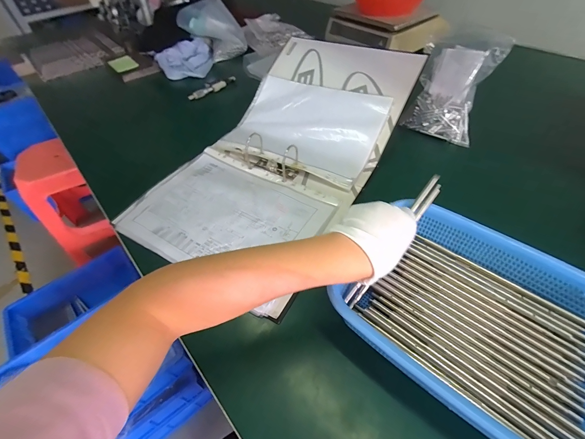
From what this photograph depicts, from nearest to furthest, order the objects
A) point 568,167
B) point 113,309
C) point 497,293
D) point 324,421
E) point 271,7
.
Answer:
point 113,309 → point 324,421 → point 497,293 → point 568,167 → point 271,7

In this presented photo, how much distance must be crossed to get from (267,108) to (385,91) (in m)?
0.254

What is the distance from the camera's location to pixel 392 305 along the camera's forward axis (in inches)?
13.58

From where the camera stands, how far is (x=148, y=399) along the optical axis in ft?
2.391

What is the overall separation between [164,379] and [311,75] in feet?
2.757

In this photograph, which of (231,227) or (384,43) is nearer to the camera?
(231,227)

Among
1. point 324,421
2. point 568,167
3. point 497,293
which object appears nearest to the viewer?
point 324,421

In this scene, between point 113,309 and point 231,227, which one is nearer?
point 113,309

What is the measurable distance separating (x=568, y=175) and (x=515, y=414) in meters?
0.668

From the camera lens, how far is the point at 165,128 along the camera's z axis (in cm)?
85.9

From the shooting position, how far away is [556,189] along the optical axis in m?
0.674

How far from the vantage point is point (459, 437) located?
11.17 inches

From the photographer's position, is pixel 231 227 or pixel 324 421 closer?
pixel 324 421

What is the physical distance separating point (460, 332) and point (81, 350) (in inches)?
14.04

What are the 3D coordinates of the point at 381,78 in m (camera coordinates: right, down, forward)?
(0.189, -0.298, 0.606)

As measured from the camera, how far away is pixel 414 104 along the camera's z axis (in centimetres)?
61.8

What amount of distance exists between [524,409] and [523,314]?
0.098 meters

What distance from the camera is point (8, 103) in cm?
133.7

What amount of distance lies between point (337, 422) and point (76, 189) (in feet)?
4.791

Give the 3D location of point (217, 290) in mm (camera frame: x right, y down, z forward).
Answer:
(-64, 61, 247)

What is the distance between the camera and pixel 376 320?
33.0 cm

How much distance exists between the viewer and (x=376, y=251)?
0.945ft

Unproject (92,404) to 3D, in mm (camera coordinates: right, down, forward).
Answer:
(-120, 111, 172)
